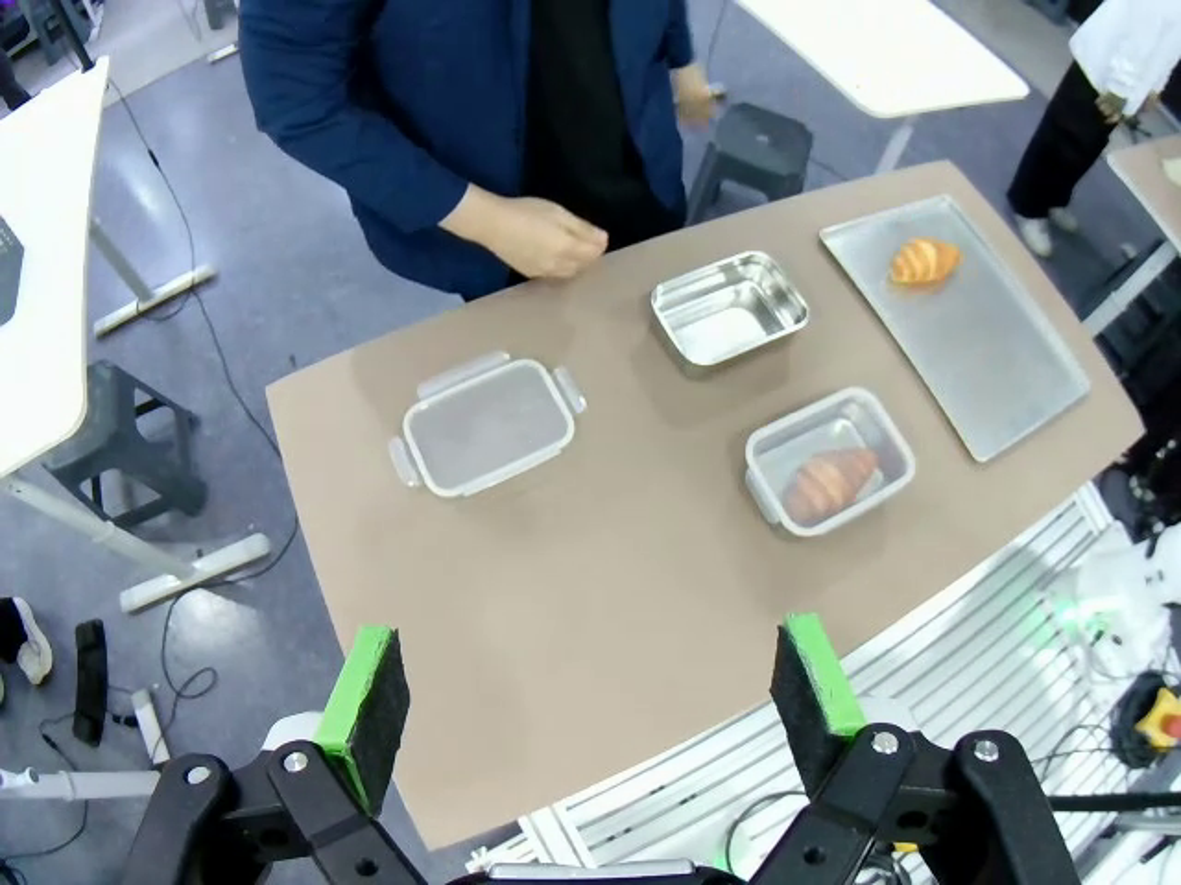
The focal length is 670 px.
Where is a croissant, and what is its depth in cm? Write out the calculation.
Pixel: (831, 480)
Edges: (813, 457), (846, 506)
Size in pixels = √((846 - 813)² + (506 - 457)²) = 59 px
True size ≈ 6.8 cm
Depth = focal length × true size / size in pixels = 670 × 6.8 / 59 = 77.2 cm
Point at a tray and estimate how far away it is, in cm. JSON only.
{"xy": [982, 345], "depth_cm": 86.1}
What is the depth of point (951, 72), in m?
1.160
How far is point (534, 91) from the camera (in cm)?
67.0
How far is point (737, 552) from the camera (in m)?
0.735
